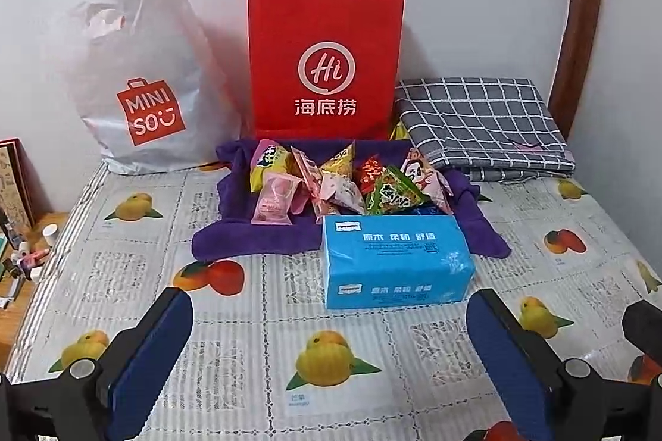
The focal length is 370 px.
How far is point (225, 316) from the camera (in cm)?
34.5
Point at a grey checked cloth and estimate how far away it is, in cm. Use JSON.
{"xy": [489, 128], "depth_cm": 61.1}
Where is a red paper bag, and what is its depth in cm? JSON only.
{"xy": [324, 47], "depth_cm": 49.3}
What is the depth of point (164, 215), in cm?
46.0
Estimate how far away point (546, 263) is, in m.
0.419
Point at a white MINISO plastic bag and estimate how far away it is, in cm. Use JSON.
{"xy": [145, 80], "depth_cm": 44.0}
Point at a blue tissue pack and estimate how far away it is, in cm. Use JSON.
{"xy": [377, 260], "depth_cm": 34.4}
